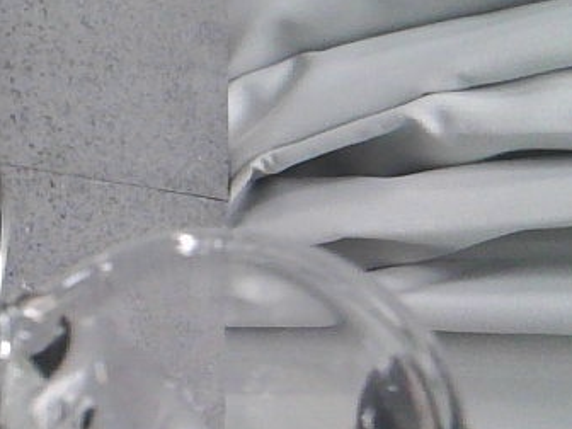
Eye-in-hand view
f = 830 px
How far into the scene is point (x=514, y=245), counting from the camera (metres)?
0.513

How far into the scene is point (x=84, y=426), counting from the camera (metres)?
0.105

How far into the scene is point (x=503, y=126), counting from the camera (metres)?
0.493

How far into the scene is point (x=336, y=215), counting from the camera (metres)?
0.531

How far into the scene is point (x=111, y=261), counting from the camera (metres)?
0.098

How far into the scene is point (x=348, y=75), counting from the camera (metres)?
0.542

